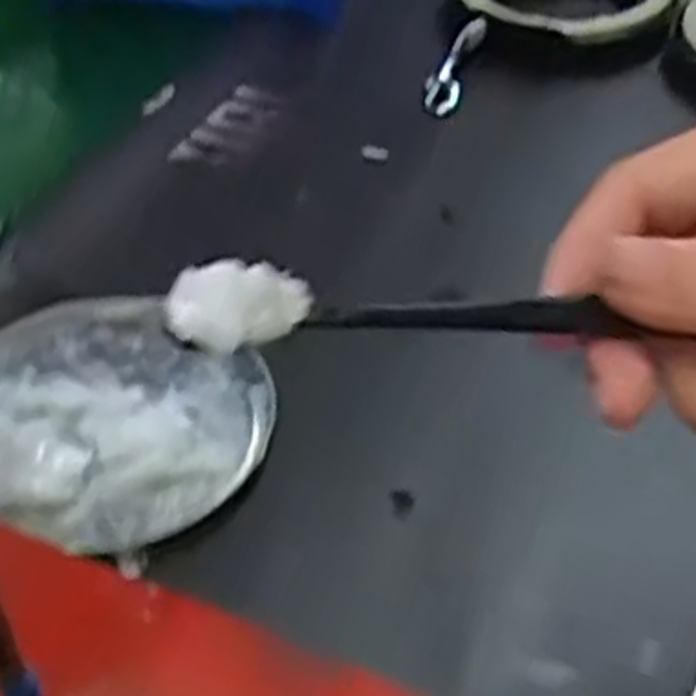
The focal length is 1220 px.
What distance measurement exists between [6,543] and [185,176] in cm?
27.4

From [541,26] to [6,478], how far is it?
0.394 meters

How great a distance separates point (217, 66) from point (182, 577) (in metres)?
0.342

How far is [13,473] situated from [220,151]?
0.245 meters

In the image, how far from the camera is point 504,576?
0.420 m

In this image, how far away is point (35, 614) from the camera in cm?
35.3

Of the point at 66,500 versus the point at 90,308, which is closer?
the point at 66,500

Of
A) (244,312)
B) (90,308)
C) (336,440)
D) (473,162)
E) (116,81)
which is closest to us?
(244,312)

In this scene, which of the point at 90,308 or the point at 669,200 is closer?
the point at 669,200

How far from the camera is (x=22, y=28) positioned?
83.0 centimetres

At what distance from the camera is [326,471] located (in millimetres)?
452

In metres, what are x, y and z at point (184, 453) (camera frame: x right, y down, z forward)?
(-0.062, 0.040, 0.458)

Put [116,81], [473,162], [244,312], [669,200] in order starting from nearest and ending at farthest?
1. [244,312]
2. [669,200]
3. [473,162]
4. [116,81]

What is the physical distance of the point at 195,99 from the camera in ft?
2.211

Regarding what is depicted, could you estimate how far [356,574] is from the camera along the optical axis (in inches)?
16.98

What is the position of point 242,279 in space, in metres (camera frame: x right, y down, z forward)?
(-0.021, -0.014, 0.247)

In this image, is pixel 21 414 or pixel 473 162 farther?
pixel 473 162

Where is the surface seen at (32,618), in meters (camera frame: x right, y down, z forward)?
(-0.092, 0.078, 0.352)

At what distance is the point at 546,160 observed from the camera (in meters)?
0.627

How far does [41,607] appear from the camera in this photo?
1.169ft

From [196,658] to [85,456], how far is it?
135mm

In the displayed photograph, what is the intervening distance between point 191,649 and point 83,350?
0.196 m

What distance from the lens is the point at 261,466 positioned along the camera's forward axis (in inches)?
17.76
